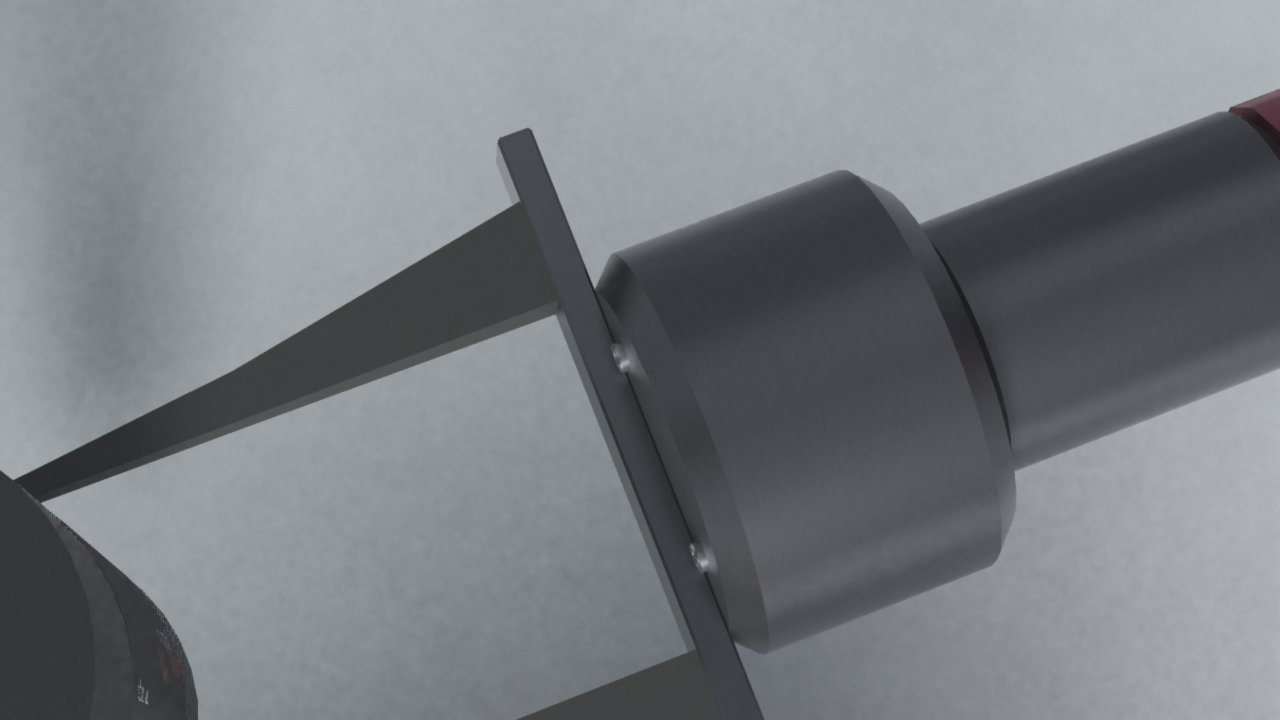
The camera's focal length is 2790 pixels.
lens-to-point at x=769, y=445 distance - 16.5in.
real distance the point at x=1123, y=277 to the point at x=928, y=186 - 7.5in.
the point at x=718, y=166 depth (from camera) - 24.8in.
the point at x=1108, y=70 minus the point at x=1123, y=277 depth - 7.5in.
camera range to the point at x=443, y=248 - 17.7in.
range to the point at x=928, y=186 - 24.8in.
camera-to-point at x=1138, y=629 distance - 24.4in.
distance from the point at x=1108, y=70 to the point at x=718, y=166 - 3.6in.
